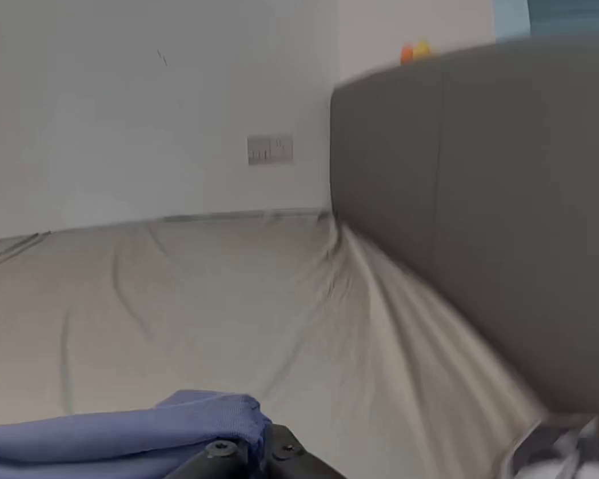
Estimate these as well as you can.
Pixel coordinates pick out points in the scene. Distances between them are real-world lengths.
1. How far is the point at (471, 314) located from the point at (48, 52)?
1608 mm
2. Of the two, the point at (30, 280) and the point at (174, 159), which one is farther back?
The point at (174, 159)
3. Give me the range from the camera to the point at (121, 110).
1070 mm
4. Would the point at (471, 314) be farther from the viewpoint than the point at (379, 255)? Write 1 for yes and 0 for no.
0
